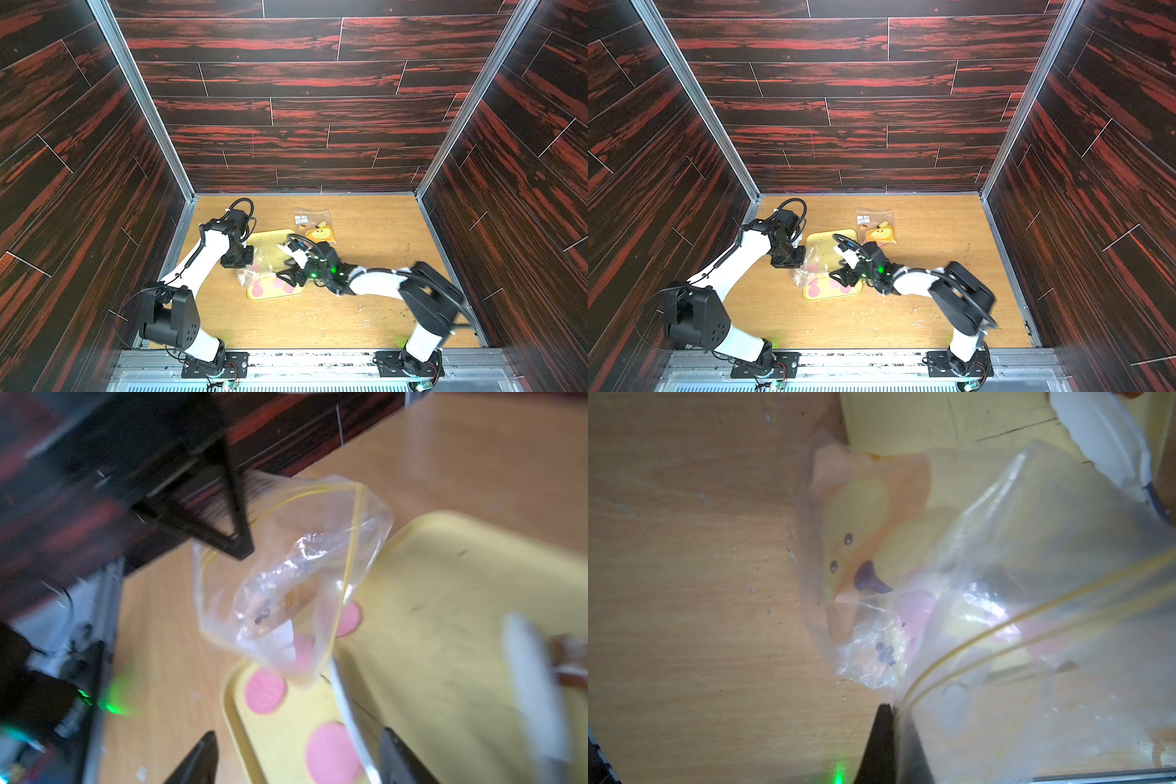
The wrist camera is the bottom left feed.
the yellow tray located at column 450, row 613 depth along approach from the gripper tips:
13.2 centimeters
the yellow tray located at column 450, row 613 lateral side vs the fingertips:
right
